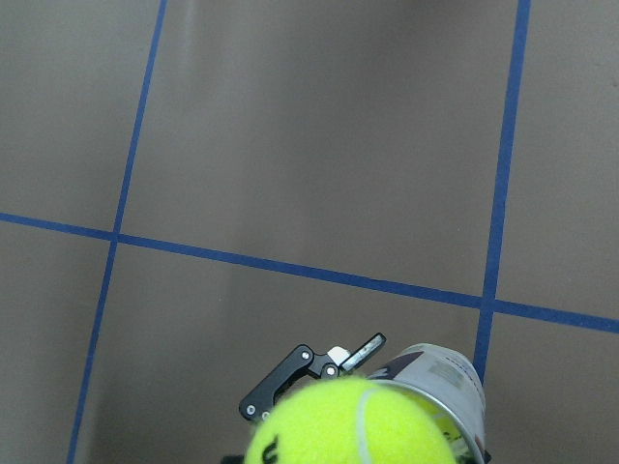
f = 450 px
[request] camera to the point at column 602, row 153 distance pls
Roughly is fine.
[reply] ~35 cm
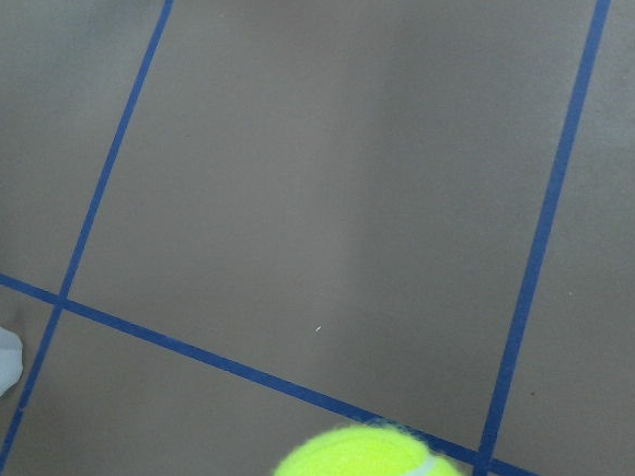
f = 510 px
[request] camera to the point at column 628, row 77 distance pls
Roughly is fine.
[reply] ~39 cm
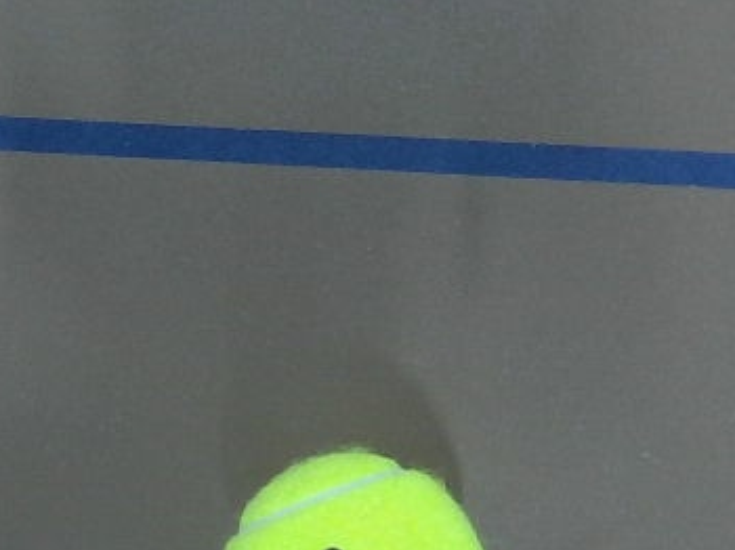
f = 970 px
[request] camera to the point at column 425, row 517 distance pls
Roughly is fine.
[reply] ~23 cm
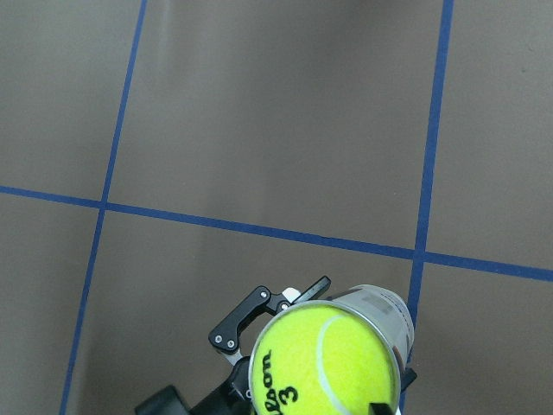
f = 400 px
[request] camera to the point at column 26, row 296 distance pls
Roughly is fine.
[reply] ~56 cm
